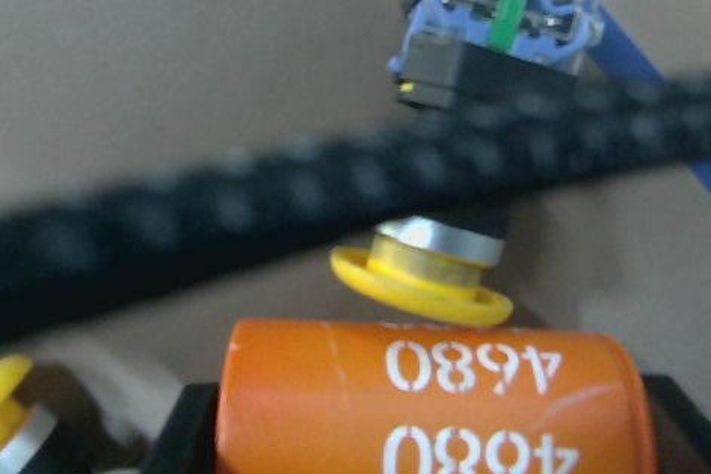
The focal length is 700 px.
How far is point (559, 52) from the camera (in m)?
0.14
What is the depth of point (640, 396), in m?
0.12
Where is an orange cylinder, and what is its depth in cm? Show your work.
Position in the image: (343, 415)
Endpoints: (219, 413), (648, 413)
Apparent size = 648 − 219 = 429 px
True size ≈ 7.5 cm
Distance from the camera = focal length × true size ÷ apparent size = 700 × 7.5 ÷ 429 = 12.2 cm
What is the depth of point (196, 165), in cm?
16.3
